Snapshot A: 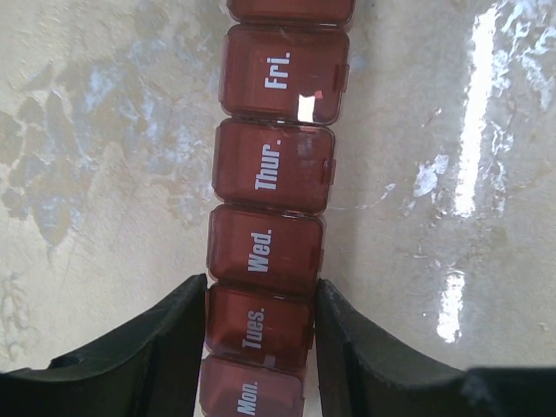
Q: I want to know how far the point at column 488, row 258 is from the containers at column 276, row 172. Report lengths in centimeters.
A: Approx. 10.6 cm.
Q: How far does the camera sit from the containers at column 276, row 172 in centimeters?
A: Approx. 12.6 cm.
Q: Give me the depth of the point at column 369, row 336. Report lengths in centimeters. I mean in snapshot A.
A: Approx. 8.8 cm.
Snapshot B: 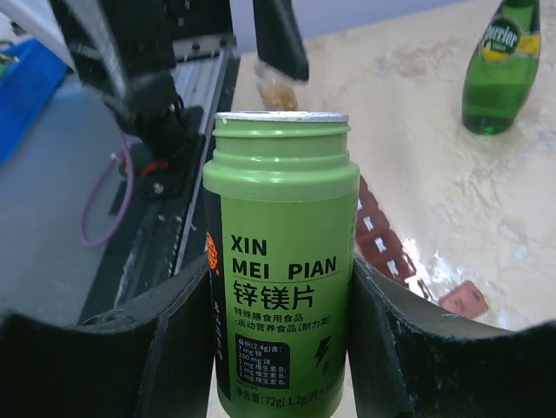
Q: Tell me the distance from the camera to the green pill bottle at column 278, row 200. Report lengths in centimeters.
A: Approx. 8.7 cm.
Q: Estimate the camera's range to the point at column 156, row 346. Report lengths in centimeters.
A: Approx. 7.0 cm.
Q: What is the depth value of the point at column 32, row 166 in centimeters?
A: Approx. 63.5 cm.
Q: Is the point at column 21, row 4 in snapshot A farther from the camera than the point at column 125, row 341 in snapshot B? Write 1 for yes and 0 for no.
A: 1
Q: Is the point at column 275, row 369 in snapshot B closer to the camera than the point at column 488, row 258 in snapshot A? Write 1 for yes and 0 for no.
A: 1
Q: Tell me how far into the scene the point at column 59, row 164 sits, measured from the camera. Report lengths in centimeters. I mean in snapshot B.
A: Approx. 61.8 cm.
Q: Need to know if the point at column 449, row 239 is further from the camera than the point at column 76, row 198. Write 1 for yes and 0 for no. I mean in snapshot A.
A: 0
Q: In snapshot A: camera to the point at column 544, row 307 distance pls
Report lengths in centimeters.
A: Approx. 16.2 cm.
